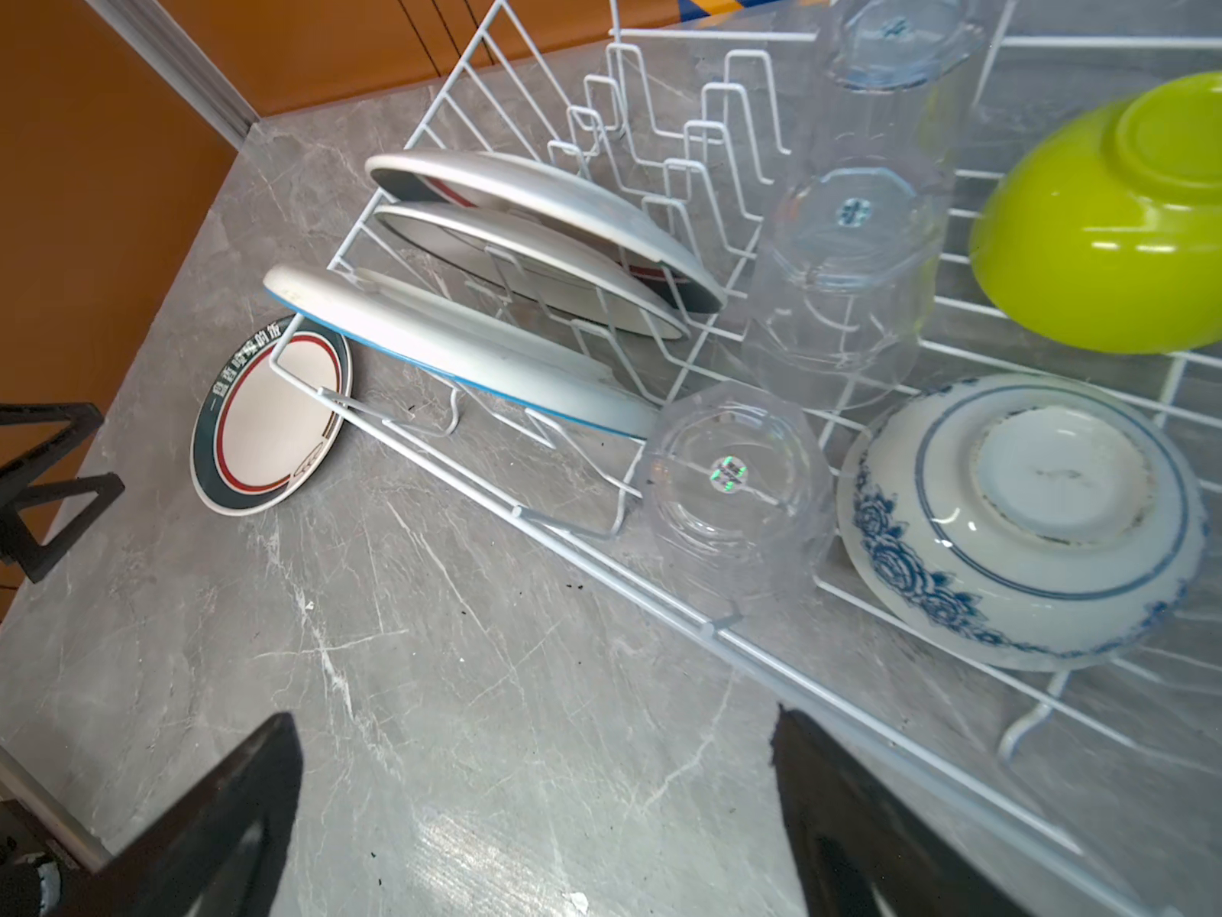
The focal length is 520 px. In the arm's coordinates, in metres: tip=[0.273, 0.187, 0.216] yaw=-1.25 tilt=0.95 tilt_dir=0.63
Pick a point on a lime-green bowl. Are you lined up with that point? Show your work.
Lime-green bowl: at (1129, 213)
Going straight down, the gripper lands at: (687, 704)
Error right in the image ≈ 0.194 m
Error up in the image ≈ 0.159 m
Image right, in the arm's axes = (cos(yaw), sin(yaw)) = (cos(-1.25), sin(-1.25)) = (0.315, -0.949)
Image up, in the arm's axes = (-sin(yaw), cos(yaw)) = (0.949, 0.315)
Move = error right × image right + error up × image up = 0.194 × (0.315, -0.949) + 0.159 × (0.949, 0.315) = (0.212, -0.134) m
New position = tip + move = (0.273, 0.187) + (0.212, -0.134) = (0.485, 0.053) m
Distance to move = √(0.212² + (-0.134)²) = 0.251 m
Lined up (within 0.02 m)? 0.251 ≥ 0.02, so no
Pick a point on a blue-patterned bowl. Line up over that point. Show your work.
Blue-patterned bowl: at (1023, 517)
Going straight down, the gripper lands at: (687, 704)
Error right in the image ≈ 0.131 m
Error up in the image ≈ 0.057 m
Image right, in the arm's axes = (cos(yaw), sin(yaw)) = (cos(-1.25), sin(-1.25)) = (0.315, -0.949)
Image up, in the arm's axes = (-sin(yaw), cos(yaw)) = (0.949, 0.315)
Move = error right × image right + error up × image up = 0.131 × (0.315, -0.949) + 0.057 × (0.949, 0.315) = (0.095, -0.106) m
New position = tip + move = (0.273, 0.187) + (0.095, -0.106) = (0.368, 0.081) m
Distance to move = √(0.095² + (-0.106)²) = 0.142 m
Lined up before the move (within 0.02 m)? 0.142 ≥ 0.02, so no
